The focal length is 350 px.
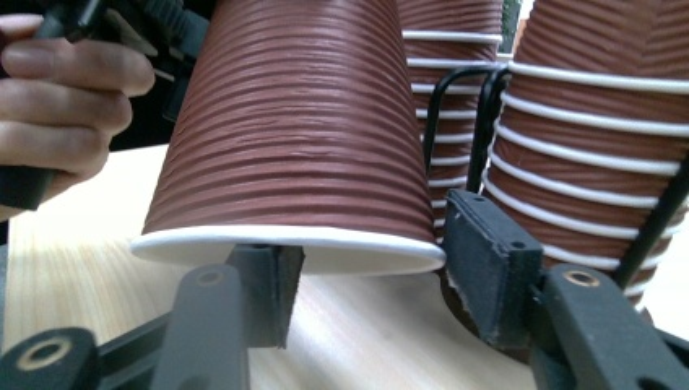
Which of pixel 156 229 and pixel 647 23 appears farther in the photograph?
pixel 647 23

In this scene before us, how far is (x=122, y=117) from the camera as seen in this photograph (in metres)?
0.164

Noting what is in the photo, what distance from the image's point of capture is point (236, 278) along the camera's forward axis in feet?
0.215

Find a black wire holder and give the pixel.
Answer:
(486, 121)

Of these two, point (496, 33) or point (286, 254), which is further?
point (496, 33)

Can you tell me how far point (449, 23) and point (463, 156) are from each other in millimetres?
77

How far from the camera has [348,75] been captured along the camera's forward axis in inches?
3.59

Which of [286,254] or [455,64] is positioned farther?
[455,64]

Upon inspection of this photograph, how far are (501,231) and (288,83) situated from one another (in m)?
0.061

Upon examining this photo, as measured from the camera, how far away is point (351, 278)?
8.92 inches

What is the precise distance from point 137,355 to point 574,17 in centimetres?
17.3

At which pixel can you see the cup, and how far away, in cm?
[301, 138], 8.2 cm

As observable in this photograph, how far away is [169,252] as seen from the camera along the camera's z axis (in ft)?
0.284

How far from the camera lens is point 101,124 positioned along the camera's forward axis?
6.24 inches

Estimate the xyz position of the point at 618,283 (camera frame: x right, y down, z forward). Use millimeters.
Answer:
(113, 37, 144)

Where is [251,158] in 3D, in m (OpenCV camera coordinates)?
(-0.021, -0.008, 0.080)

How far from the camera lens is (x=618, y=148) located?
13.1 cm

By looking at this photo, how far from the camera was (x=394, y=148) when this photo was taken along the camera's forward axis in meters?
0.091
